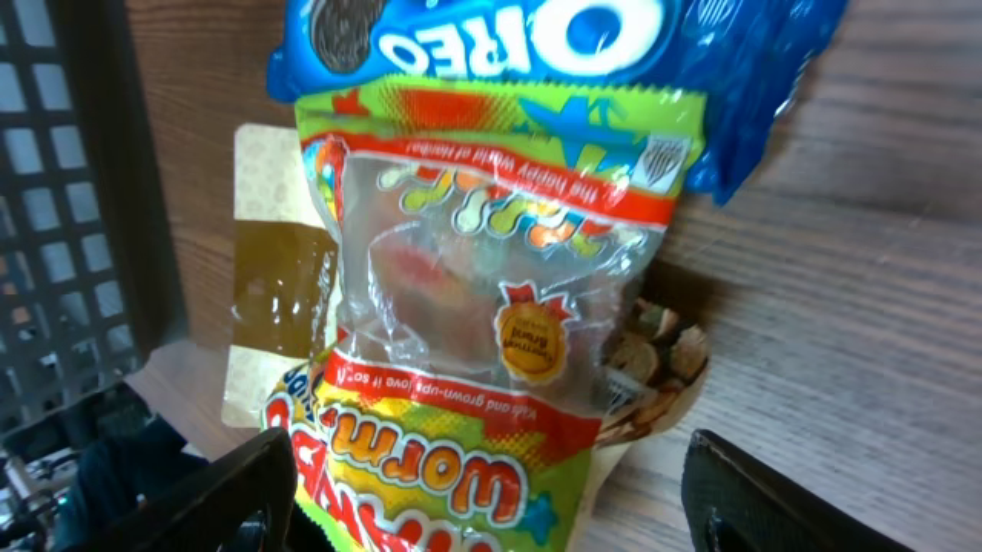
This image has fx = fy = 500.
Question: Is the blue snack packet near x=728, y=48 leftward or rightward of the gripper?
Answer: Right, no doubt.

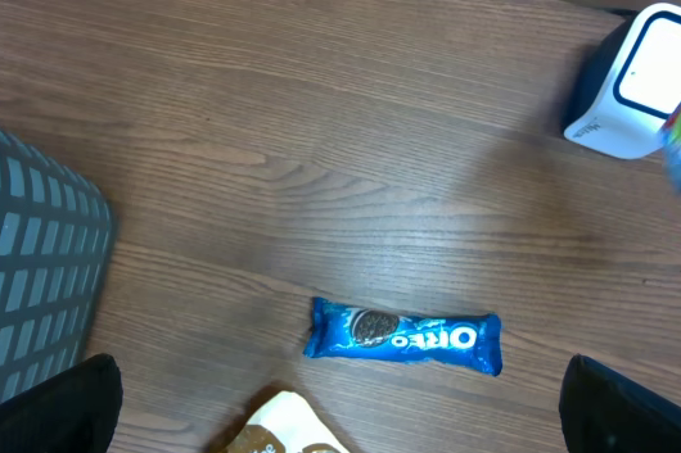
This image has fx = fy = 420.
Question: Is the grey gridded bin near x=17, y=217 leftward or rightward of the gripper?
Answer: Left, no doubt.

